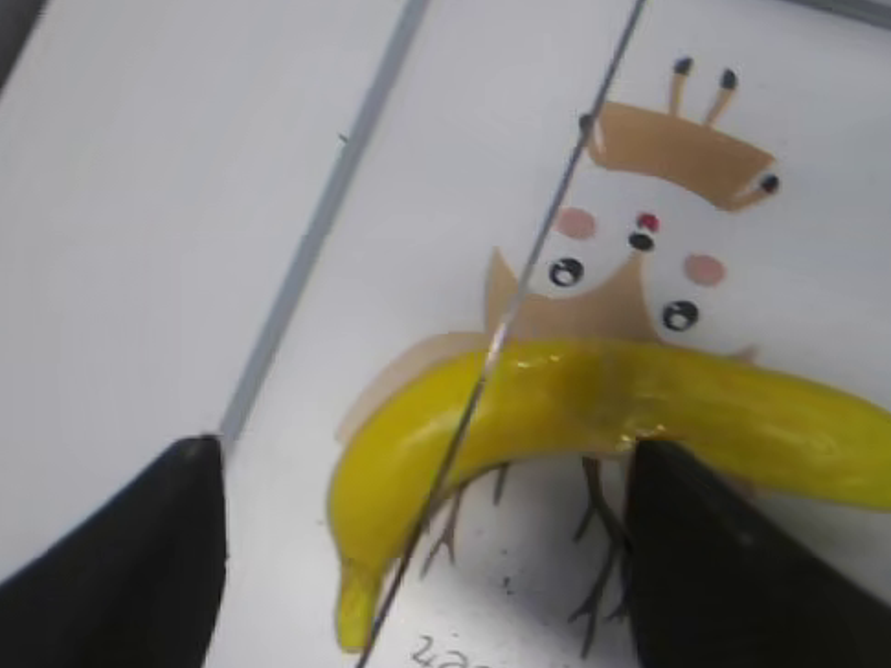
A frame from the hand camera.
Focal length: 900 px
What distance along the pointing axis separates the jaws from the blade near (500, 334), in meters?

0.171 m.

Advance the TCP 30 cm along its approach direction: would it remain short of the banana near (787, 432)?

No.

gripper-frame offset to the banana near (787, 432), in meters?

Right 0.103 m; down 0.058 m; forward 0.119 m.

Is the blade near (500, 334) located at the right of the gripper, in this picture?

Yes.

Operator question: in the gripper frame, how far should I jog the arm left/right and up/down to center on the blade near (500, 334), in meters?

Right 0.028 m; down 0.053 m.

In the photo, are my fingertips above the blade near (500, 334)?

No.

